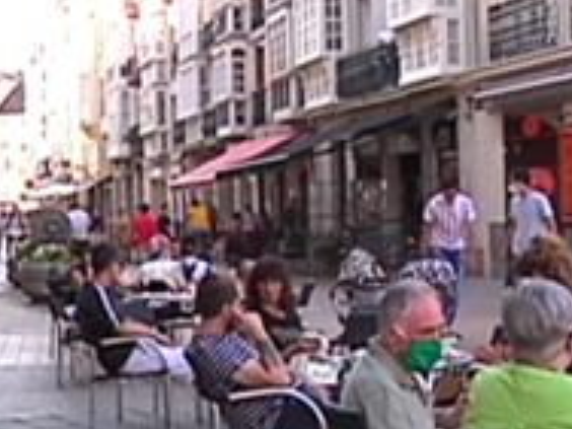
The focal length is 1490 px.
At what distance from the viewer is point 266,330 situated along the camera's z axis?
8.63 meters

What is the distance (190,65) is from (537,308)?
161 ft

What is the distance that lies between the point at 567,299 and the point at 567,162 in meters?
21.0

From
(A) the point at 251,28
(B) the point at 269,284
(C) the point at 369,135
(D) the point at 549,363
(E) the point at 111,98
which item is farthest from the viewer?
(E) the point at 111,98

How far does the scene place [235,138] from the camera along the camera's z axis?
46162mm

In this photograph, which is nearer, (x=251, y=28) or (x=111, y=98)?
(x=251, y=28)

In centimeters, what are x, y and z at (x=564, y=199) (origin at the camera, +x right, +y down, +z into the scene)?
(467, -25, 2504)

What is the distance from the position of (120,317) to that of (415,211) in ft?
73.1

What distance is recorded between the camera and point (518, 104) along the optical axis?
2626 cm

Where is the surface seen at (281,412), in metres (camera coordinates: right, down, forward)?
(-0.02, 0.94, 7.08)

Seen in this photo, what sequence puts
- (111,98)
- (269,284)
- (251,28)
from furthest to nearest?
(111,98)
(251,28)
(269,284)

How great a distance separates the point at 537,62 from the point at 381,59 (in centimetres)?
705

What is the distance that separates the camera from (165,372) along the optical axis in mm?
10101

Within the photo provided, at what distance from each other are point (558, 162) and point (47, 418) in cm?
1592

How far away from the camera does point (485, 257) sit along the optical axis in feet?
90.4

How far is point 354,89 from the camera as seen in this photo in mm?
34070

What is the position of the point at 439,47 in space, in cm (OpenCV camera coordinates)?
(292, -316, 2857)

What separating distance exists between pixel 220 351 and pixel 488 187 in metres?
20.7

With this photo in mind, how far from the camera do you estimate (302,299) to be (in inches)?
489

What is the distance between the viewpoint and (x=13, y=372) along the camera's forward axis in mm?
14524

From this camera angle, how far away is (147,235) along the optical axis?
82.4 feet

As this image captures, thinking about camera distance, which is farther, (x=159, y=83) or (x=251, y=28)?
(x=159, y=83)

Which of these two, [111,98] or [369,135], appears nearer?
[369,135]
